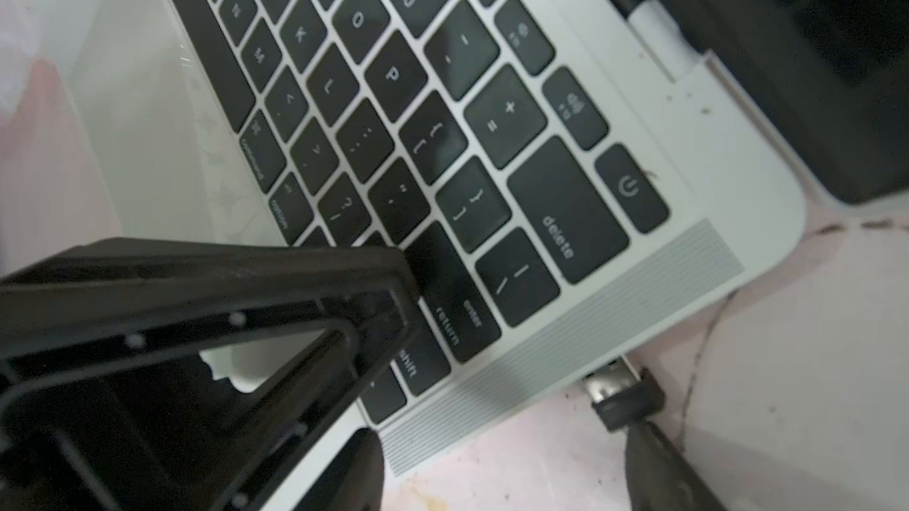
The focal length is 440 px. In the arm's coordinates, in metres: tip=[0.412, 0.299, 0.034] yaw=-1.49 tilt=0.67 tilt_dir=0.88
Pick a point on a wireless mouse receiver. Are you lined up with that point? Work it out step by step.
Wireless mouse receiver: at (625, 391)
Going straight down, the gripper lands at: (537, 415)
Gap right in the picture ≈ 0.024 m
Gap up in the picture ≈ 0.013 m
Picture right, in the arm's axes = (cos(yaw), sin(yaw)) = (cos(-1.49), sin(-1.49)) = (0.081, -0.997)
Picture up, in the arm's axes = (-sin(yaw), cos(yaw)) = (0.997, 0.081)
Move = gap right · picture right + gap up · picture up = 0.024 · (0.081, -0.997) + 0.013 · (0.997, 0.081) = (0.015, -0.023) m
New position = tip + move = (0.412, 0.299) + (0.015, -0.023) = (0.427, 0.276) m
Length of the move = √(0.015² + (-0.023)²) = 0.027 m
Lined up (within 0.02 m)? 0.027 ≥ 0.02, so no
